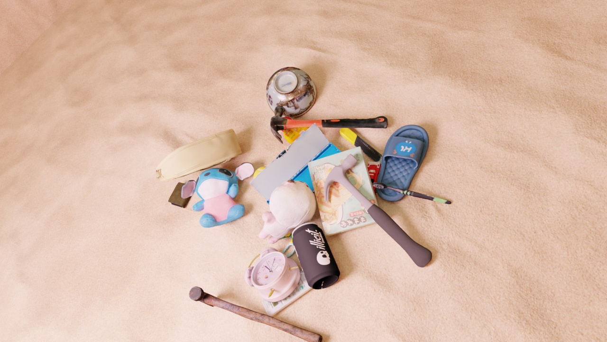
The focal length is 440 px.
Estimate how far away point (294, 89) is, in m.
1.265
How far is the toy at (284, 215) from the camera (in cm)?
108.9
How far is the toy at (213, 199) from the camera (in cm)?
125.2
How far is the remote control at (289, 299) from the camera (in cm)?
105.9
